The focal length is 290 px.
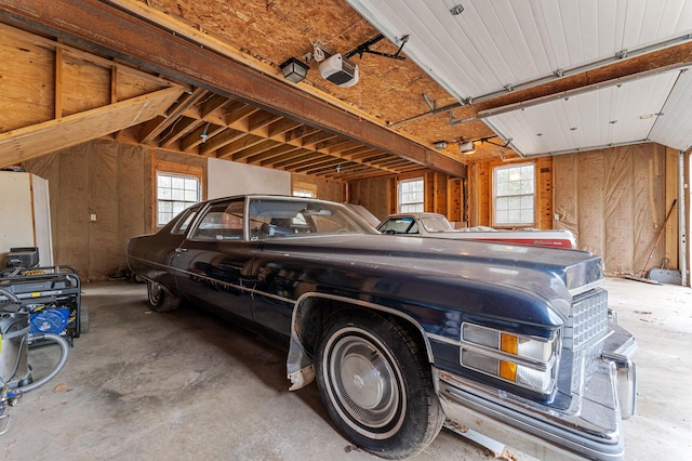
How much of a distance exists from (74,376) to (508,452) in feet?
9.73

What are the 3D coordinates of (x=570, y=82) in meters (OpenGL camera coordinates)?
(3.14, 2.07, -4.00)

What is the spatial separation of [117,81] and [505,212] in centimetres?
923

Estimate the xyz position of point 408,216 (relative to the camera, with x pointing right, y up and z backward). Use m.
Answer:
(1.34, 0.29, -6.18)

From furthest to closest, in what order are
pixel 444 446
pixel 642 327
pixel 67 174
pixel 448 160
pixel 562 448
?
1. pixel 448 160
2. pixel 67 174
3. pixel 642 327
4. pixel 444 446
5. pixel 562 448

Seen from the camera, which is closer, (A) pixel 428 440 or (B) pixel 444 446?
(A) pixel 428 440

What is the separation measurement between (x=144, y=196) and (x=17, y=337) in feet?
19.8

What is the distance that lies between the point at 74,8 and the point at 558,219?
984 centimetres

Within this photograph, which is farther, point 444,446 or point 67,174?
point 67,174

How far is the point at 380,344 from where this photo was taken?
1.37 meters

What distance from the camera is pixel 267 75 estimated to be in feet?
12.3

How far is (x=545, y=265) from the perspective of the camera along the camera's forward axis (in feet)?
3.84

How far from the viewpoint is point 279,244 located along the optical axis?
1990 millimetres

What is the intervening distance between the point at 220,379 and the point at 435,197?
9.05m

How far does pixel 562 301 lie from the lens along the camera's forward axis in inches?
40.2

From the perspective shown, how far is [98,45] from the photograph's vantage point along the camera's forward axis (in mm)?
2551

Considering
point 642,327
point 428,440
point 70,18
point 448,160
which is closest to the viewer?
point 428,440

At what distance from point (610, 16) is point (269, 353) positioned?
4220mm

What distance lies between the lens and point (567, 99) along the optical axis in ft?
13.9

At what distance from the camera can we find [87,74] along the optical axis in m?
3.24

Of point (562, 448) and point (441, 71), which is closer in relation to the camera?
point (562, 448)

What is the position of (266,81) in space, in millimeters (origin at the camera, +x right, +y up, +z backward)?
(-1061, 1985, -3814)

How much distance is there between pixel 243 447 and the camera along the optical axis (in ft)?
4.80
